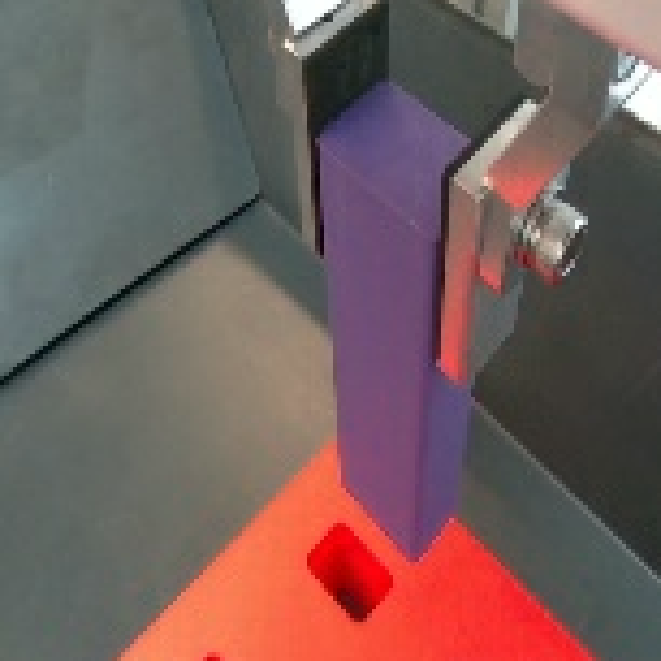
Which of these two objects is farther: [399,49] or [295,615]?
[399,49]

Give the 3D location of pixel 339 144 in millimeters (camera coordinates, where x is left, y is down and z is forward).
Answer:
(-2, -28, 140)

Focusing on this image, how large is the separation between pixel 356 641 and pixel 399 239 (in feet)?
0.603

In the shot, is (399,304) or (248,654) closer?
(399,304)

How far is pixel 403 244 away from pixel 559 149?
3.4 cm

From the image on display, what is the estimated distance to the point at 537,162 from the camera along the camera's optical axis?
111 millimetres

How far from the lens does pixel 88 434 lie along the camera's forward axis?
16.04 inches

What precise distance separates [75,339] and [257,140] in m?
0.167

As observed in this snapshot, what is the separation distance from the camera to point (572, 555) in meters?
0.352

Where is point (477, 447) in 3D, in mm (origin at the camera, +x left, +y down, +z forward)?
(-87, 52, 392)

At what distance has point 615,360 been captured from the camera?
0.338m

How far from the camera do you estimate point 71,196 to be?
46.1 cm

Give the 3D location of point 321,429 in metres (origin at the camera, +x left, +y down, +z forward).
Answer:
(0.005, 0.045, 0.404)

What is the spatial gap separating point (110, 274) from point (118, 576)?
6.73 inches

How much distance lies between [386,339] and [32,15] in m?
0.405

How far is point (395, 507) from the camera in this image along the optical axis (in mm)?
189

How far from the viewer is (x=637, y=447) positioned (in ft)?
1.110

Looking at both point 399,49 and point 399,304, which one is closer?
point 399,304

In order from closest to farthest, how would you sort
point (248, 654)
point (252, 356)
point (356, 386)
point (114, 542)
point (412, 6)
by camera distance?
1. point (356, 386)
2. point (248, 654)
3. point (114, 542)
4. point (412, 6)
5. point (252, 356)

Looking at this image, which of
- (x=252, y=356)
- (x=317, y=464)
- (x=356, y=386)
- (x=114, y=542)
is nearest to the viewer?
(x=356, y=386)

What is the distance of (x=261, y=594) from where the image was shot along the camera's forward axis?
0.959 feet

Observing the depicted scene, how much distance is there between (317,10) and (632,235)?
234 millimetres

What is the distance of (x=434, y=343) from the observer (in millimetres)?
143
